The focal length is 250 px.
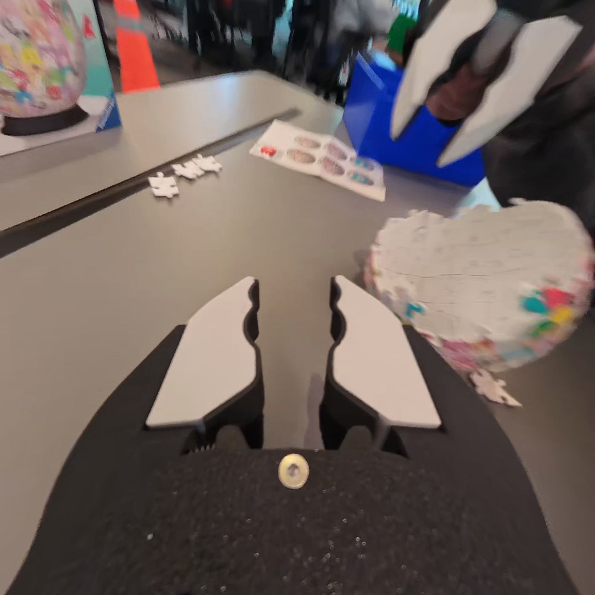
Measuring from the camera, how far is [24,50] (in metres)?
0.212

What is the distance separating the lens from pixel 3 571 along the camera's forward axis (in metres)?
0.102

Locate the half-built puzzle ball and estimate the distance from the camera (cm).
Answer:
(476, 283), 14.5 cm

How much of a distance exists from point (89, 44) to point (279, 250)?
27.6cm

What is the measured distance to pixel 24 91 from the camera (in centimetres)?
22.4

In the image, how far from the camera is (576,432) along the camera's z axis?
0.713ft

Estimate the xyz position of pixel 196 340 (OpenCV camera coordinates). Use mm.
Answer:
(-35, 15, 85)

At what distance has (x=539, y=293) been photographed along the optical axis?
4.91 inches

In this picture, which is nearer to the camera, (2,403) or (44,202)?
(2,403)

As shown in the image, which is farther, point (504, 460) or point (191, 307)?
point (191, 307)

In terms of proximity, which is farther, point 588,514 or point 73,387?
point 588,514

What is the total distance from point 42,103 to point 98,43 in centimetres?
8.5

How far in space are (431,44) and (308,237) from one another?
0.169 metres

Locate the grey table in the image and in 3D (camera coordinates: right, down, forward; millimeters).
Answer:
(96,289), at (-146, -6, 181)

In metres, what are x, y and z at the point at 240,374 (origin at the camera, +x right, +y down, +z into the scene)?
(-0.017, 0.023, 0.073)

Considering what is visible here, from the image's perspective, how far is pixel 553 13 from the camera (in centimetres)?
14.3

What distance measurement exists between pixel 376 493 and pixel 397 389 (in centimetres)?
2.9

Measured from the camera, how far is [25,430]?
12.8 cm

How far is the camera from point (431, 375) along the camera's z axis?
0.240 feet
